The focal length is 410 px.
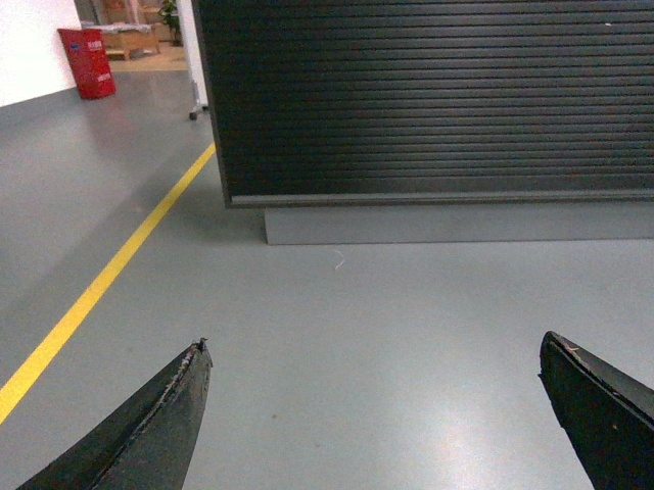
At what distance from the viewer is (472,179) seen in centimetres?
110.4

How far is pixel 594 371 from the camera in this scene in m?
0.082

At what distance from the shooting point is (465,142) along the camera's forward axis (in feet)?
3.469

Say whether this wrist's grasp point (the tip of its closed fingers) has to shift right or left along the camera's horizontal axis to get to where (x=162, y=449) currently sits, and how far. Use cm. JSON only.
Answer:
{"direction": "left", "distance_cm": 4.2}

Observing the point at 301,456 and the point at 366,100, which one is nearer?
the point at 301,456

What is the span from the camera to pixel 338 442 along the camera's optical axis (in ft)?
2.361

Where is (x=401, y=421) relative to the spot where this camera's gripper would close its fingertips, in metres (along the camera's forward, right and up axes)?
(0.658, 0.110, -0.289)

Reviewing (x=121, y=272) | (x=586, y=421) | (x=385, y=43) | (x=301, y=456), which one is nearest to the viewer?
(x=586, y=421)

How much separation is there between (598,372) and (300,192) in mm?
1069

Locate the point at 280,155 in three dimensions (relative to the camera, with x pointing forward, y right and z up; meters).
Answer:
(1.073, -0.147, 0.256)

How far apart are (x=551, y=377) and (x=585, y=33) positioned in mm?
1124

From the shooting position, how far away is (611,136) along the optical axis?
3.463 ft

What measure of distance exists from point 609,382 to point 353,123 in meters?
1.018

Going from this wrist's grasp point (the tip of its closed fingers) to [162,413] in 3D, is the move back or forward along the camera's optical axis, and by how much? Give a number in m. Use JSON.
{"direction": "back", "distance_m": 0.022}

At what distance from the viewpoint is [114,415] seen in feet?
0.249

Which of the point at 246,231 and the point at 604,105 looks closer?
the point at 604,105

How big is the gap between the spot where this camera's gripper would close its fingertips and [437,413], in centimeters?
74.6

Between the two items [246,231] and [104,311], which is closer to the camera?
[104,311]

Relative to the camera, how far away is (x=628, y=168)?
1100 millimetres

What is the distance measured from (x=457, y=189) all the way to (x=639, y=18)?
539 mm

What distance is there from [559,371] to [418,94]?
39.72 inches

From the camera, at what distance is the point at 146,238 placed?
4.348 feet

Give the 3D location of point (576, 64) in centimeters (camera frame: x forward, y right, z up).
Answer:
(97.0, 57.0, 44.9)

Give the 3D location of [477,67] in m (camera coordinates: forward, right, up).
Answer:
(0.971, 0.334, 0.442)

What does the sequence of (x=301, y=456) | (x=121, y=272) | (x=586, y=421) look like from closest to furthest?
(x=586, y=421), (x=301, y=456), (x=121, y=272)

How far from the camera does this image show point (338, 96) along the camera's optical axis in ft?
3.285
